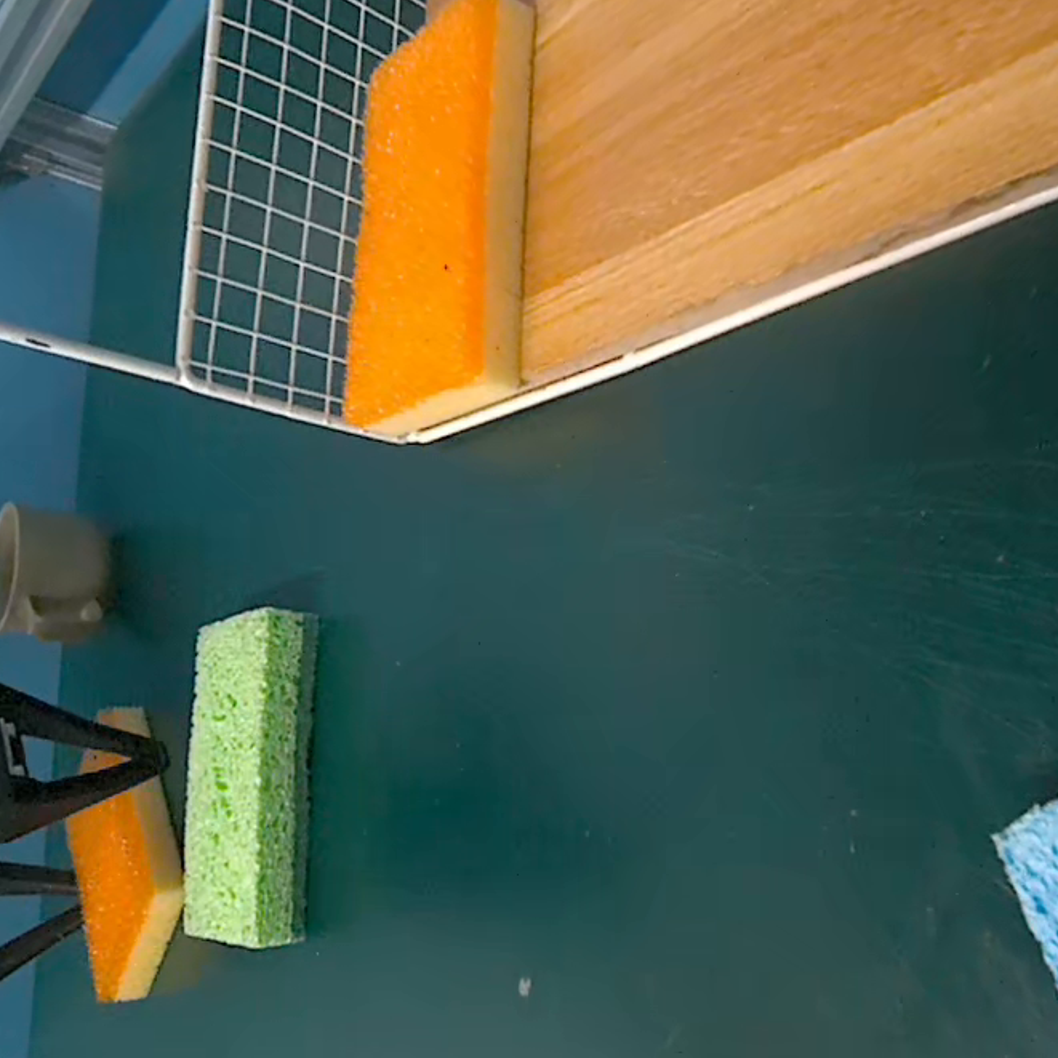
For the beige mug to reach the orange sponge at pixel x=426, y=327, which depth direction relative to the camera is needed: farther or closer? closer
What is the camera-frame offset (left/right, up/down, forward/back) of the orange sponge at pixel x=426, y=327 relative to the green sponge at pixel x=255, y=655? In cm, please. right by 8.7 cm, up by 9.7 cm and back by 9.3 cm
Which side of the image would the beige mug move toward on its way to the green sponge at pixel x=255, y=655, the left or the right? right
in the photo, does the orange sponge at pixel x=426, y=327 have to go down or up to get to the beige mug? down
